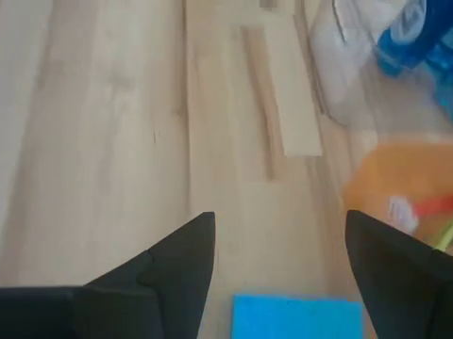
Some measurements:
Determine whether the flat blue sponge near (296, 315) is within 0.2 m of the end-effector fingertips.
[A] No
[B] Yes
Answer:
B
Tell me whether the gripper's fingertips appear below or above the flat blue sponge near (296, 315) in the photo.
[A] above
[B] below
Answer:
A
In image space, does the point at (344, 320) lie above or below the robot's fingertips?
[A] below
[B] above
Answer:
A
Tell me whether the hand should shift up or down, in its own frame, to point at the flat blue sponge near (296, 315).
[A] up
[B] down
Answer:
B
